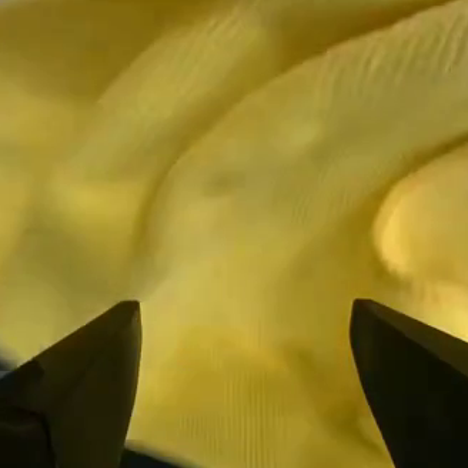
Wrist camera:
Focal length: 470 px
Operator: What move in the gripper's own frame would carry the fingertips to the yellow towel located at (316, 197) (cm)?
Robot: right: 2.2 cm, up: 1.8 cm, forward: 4.2 cm
